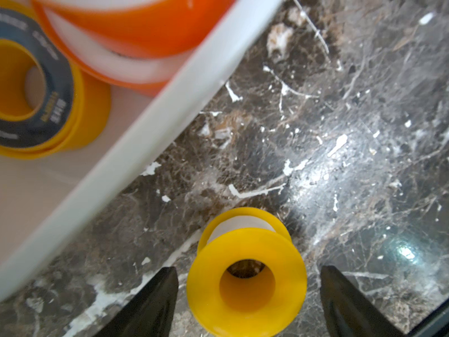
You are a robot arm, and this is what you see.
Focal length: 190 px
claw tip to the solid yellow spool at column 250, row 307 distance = 1.5 centimeters
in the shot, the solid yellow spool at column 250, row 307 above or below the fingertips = below
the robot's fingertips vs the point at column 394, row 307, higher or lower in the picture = higher
